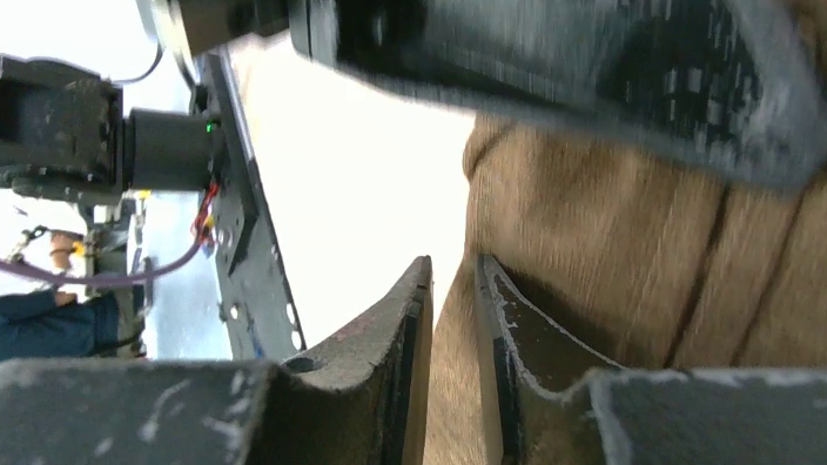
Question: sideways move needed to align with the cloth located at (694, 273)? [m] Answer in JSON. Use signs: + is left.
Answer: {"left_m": -0.048}

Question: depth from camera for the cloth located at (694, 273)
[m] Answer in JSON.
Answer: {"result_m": 0.100}

